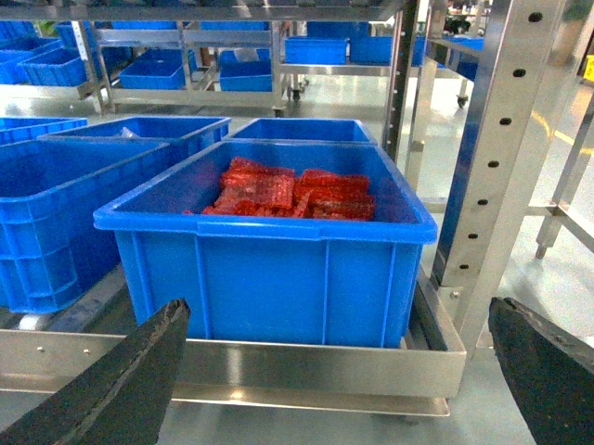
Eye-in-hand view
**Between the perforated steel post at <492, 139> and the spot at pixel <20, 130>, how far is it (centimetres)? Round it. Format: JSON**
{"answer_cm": 116}

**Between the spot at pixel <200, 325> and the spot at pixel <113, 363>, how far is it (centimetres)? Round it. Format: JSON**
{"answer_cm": 38}

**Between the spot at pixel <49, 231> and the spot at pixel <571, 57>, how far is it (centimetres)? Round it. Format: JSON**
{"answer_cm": 63}

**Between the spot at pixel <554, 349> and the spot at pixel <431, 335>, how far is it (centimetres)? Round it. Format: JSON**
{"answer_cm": 41}

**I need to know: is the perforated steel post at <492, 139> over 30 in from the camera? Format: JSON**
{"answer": false}

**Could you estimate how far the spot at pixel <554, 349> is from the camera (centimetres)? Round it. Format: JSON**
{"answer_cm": 8}

